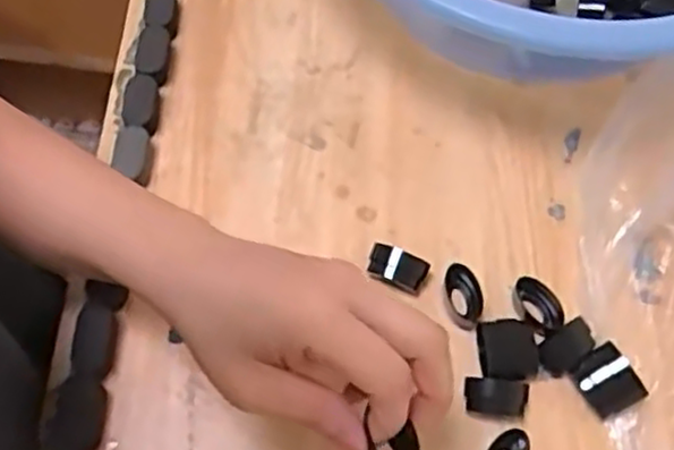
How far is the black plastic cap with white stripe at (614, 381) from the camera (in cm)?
40.9
